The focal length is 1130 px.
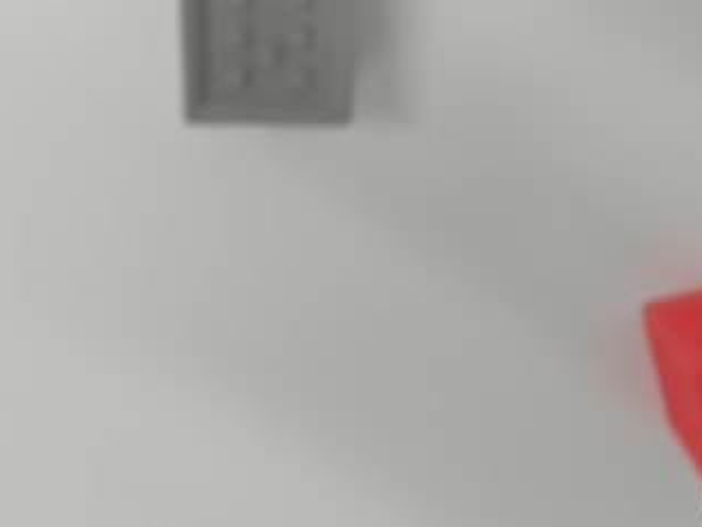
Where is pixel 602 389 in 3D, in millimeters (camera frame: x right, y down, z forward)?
(99, 49, 464)

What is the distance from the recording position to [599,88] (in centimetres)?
41.9

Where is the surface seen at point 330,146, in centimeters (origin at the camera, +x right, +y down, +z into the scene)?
(-0.7, -4.3, 42.2)

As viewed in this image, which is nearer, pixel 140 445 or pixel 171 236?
pixel 171 236

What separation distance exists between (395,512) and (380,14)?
20.6 cm

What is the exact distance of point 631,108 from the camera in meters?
0.42

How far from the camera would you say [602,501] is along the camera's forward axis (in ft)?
1.58

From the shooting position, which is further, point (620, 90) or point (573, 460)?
point (573, 460)

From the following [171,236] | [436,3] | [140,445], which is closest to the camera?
[436,3]

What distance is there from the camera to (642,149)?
1.407 ft

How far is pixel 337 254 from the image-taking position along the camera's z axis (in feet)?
1.44

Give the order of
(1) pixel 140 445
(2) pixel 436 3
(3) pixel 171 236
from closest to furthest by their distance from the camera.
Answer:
(2) pixel 436 3 → (3) pixel 171 236 → (1) pixel 140 445

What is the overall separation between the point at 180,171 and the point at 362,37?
85 millimetres

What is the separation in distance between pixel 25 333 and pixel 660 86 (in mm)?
258

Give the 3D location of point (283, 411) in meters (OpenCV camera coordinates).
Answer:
(-0.027, 0.059, 0.461)

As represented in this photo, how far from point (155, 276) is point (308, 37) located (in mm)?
128

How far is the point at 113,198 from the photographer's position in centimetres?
42.4

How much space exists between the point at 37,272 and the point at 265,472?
0.12 meters

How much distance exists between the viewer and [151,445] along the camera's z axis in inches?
18.23

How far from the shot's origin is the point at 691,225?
1.446ft

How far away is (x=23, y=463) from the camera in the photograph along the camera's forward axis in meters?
0.46

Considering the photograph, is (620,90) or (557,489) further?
(557,489)
